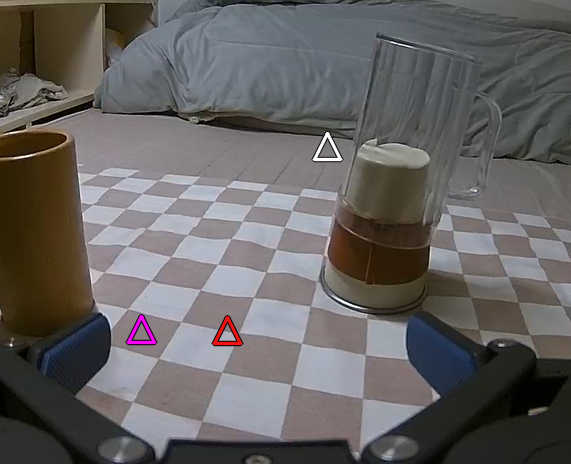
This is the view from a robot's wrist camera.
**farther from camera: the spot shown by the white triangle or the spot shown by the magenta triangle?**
The spot shown by the white triangle

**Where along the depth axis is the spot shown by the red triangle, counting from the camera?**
~11.6 inches

